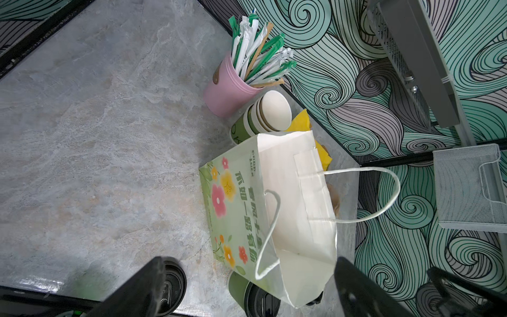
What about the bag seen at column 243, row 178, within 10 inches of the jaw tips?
Yes.
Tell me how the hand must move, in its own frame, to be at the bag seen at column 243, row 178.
Left by 0.4 inches / down by 2.3 inches / forward by 6.8 inches.
